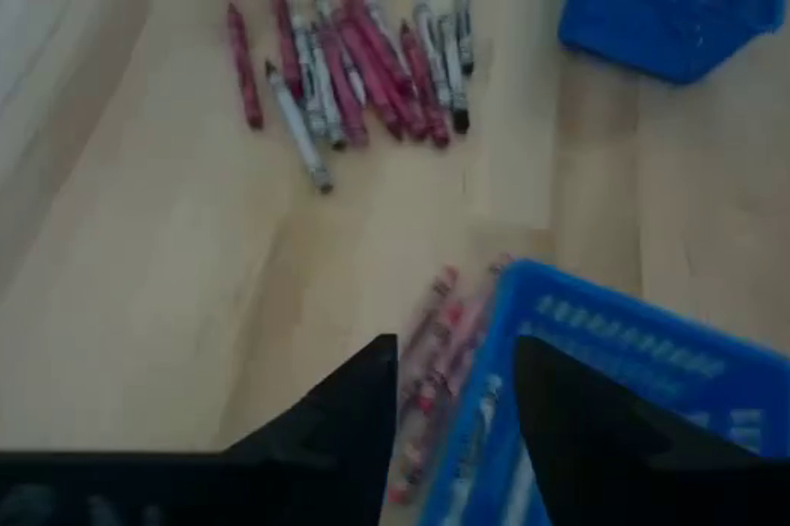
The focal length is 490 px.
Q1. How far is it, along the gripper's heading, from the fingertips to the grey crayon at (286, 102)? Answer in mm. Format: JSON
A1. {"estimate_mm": 180}

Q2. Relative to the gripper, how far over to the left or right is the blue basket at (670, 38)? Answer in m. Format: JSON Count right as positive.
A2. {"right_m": 0.132}

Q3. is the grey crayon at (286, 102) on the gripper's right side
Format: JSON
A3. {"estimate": false}

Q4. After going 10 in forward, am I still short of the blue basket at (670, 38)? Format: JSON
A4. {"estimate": false}

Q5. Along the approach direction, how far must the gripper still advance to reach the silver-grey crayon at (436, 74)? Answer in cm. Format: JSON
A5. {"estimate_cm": 20.3}

